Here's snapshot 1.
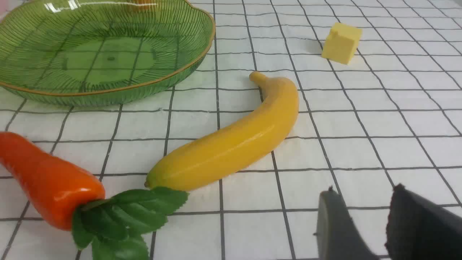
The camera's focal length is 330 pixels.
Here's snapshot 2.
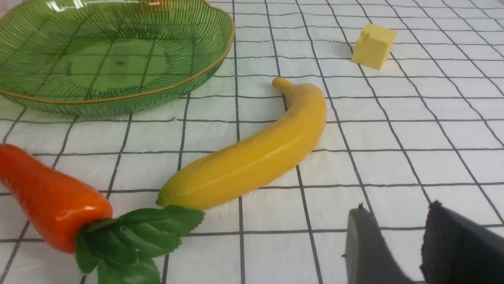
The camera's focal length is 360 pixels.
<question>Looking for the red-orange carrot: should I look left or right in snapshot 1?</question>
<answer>left</answer>
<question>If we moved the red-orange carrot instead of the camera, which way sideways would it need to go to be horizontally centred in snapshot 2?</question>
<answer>right</answer>
